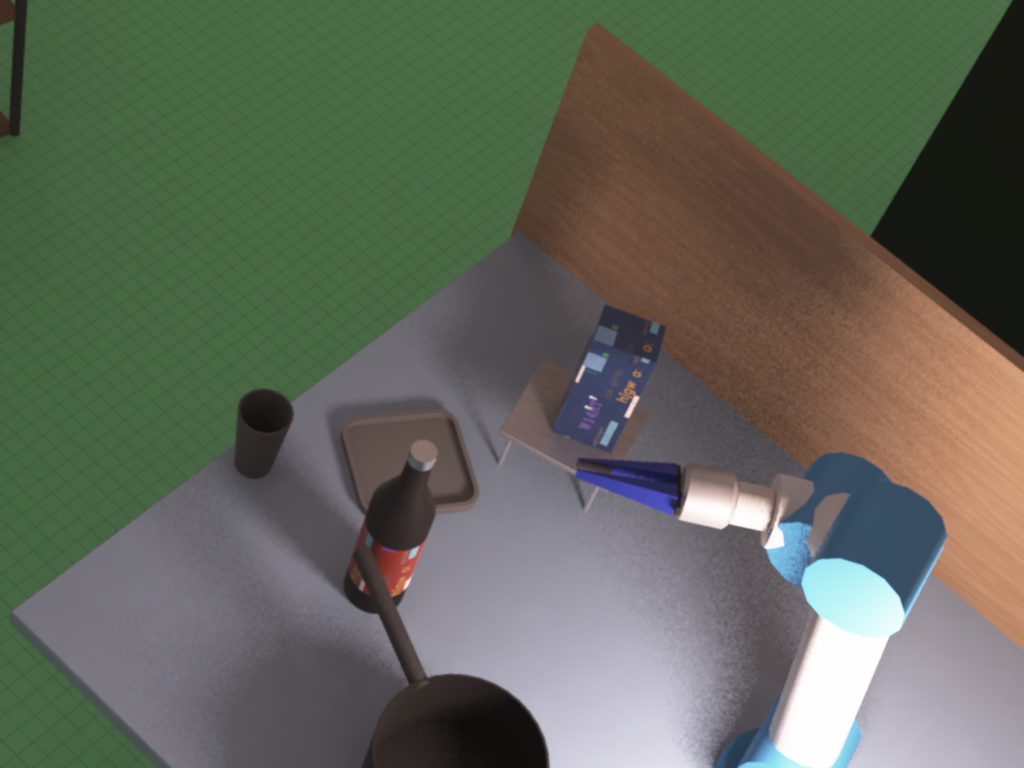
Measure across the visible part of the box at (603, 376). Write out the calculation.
Physical size ≈ 8.4 cm
Opposite edges: (578, 365), (640, 393)
Apparent size = √((640 - 578)² + (393 - 365)²) = 68 px
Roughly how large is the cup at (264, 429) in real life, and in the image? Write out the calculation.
Physical size ≈ 11.5 cm
Opposite edges: (261, 477), (267, 389)
Apparent size = √((267 - 261)² + (477 - 389)²) = 88 px
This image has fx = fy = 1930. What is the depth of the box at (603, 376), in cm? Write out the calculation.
Distance = focal length × physical size / apparent size = 1930 × 8.4 / 68 = 238.4 cm
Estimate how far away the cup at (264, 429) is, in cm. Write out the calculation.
Distance = focal length × physical size / apparent size = 1930 × 11.5 / 88 = 252.2 cm
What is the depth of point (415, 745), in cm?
224.1
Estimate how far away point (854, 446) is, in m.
2.541
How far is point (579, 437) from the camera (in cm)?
244.9
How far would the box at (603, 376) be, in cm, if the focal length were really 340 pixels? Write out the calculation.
Distance = focal length × physical size / apparent size = 340 × 8.4 / 68 = 42.0 cm
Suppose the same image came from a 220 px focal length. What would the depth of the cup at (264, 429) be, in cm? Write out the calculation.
Distance = focal length × physical size / apparent size = 220 × 11.5 / 88 = 28.8 cm
